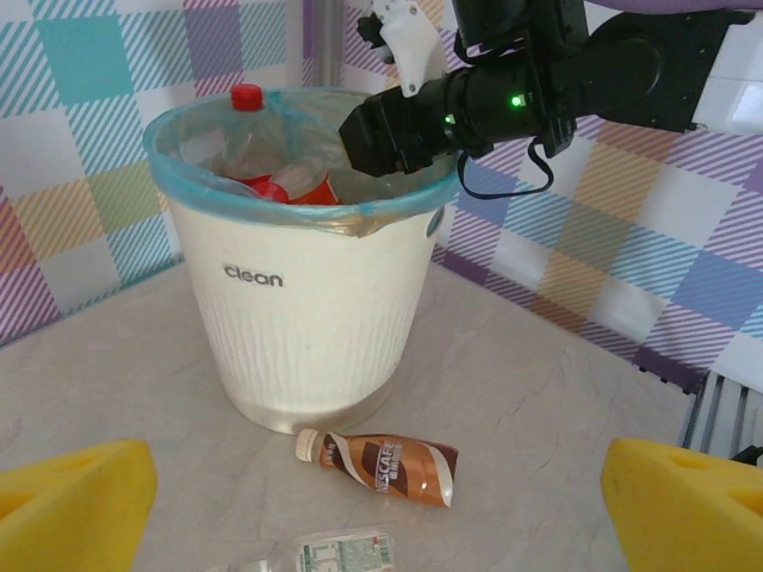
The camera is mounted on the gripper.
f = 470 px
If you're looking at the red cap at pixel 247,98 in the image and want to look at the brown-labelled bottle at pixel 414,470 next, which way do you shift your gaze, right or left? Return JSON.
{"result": "right"}
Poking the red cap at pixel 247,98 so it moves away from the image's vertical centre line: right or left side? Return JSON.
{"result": "right"}
